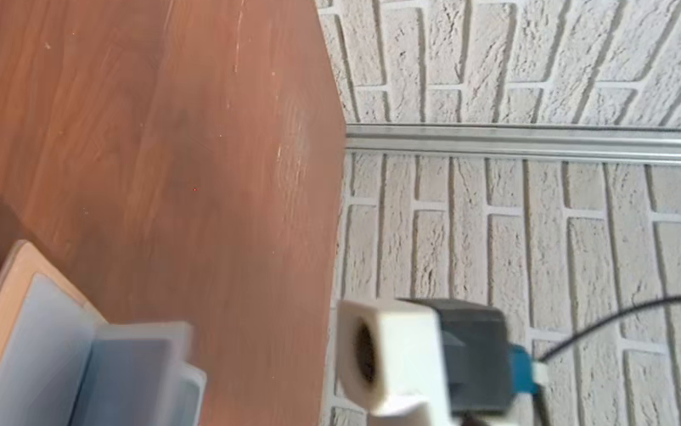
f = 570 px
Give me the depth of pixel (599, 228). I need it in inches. Approx. 34.5 inches.
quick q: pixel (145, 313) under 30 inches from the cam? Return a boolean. True
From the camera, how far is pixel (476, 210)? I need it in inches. Approx. 35.4 inches.
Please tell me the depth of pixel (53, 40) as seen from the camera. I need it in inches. Approx. 7.4 inches.
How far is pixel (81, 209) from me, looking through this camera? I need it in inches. Approx. 8.6 inches.
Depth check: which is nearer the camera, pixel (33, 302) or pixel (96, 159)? Pixel (33, 302).
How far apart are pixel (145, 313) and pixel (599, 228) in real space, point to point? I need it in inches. Approx. 28.5 inches.
